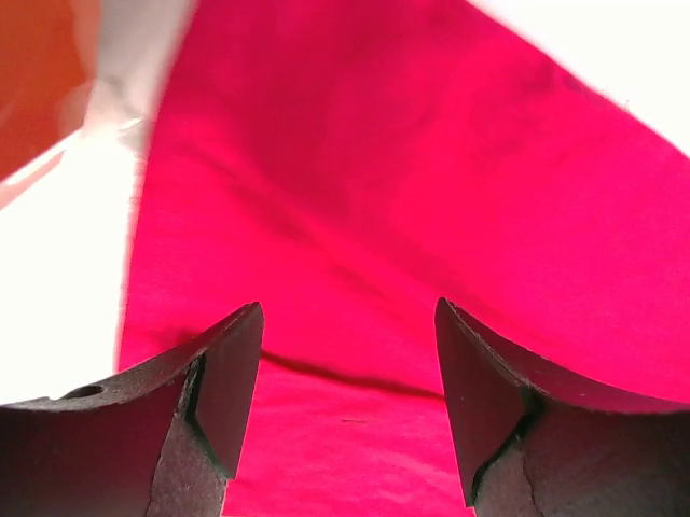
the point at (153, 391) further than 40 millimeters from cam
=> yes
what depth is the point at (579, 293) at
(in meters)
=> approx. 0.222 meters
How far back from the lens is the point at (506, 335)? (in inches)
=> approx. 9.0 inches
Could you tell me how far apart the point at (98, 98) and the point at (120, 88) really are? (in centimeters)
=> approx. 0.9 centimeters
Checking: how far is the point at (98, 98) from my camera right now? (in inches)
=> approx. 5.9 inches
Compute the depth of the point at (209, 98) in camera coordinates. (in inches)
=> approx. 6.1 inches
